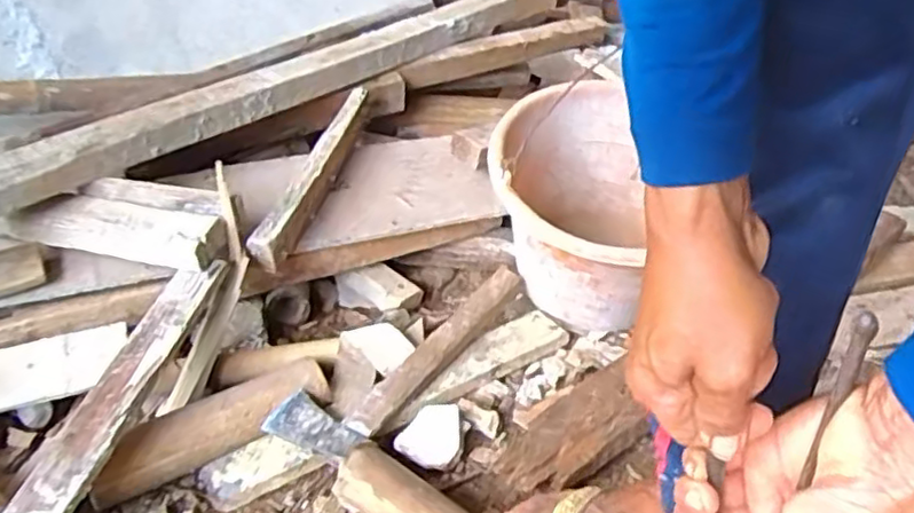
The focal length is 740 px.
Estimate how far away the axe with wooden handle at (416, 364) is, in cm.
79.7
